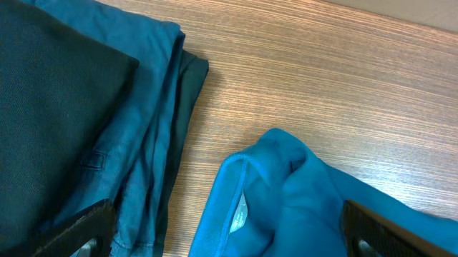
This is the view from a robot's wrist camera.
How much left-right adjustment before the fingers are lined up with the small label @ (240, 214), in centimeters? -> right 1.4 cm
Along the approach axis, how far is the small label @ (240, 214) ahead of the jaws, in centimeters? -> approximately 12.6 cm
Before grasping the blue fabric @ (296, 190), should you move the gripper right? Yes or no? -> yes
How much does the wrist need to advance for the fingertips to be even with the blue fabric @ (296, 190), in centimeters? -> approximately 13.3 cm
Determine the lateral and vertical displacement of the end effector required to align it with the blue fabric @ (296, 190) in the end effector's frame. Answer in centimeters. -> right 7.6 cm / down 10.4 cm
